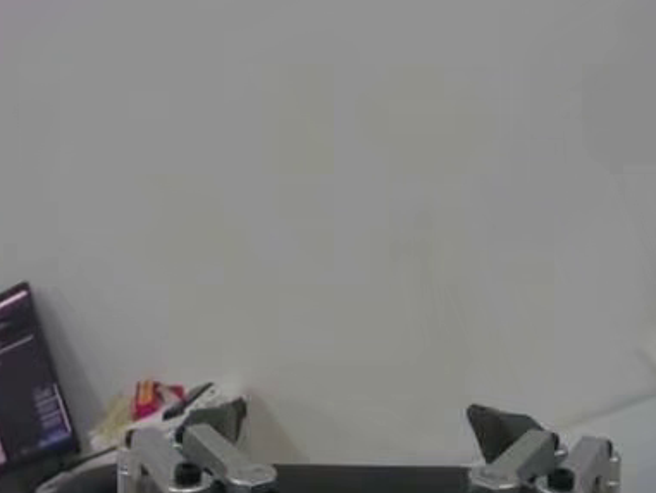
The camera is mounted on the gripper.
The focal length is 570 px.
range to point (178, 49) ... 71.7 centimeters.
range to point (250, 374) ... 75.1 centimeters.
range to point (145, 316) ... 77.2 centimeters.
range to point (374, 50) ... 66.9 centimeters.
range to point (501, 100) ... 64.8 centimeters.
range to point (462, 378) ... 69.7 centimeters.
